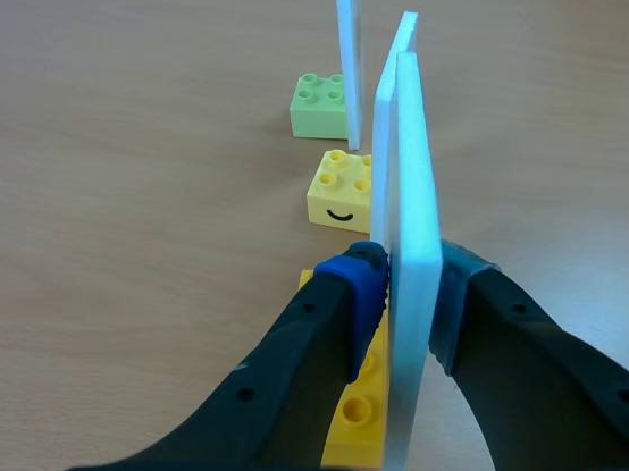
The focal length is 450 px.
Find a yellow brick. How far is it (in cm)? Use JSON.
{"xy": [337, 196], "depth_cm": 19.8}
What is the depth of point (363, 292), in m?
0.096
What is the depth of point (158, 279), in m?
0.188
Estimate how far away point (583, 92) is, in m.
0.288
